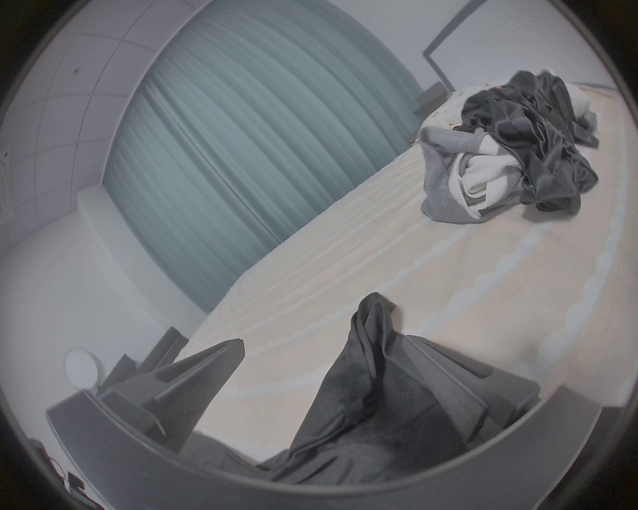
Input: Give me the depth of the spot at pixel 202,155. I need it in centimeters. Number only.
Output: 118.5
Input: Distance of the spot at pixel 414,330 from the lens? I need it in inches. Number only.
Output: 5.1
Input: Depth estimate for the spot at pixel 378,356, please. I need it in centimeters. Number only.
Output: 11.2
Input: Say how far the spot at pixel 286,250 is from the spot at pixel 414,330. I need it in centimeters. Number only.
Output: 74.0
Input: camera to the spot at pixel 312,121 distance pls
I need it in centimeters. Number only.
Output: 106.3
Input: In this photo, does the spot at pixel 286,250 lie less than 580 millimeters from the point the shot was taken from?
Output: no
